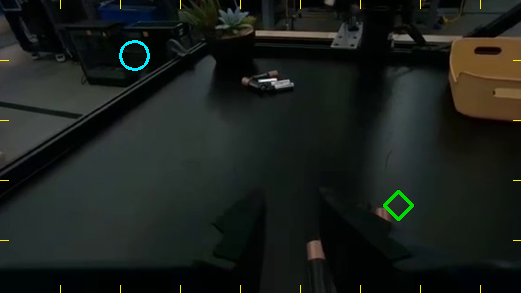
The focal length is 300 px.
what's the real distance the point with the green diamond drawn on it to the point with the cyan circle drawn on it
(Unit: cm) approx. 262.3 centimetres
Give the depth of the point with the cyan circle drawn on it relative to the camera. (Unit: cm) approx. 247.2 centimetres
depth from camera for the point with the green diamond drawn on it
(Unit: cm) approx. 27.1 centimetres
